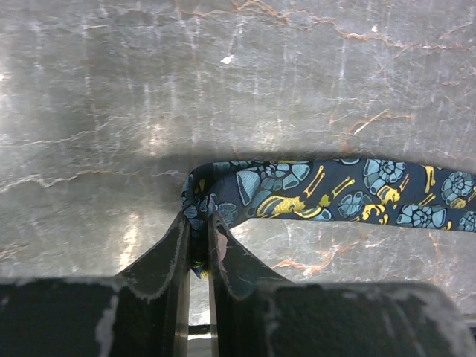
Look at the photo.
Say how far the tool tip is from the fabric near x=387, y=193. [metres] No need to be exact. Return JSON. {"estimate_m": 0.17}
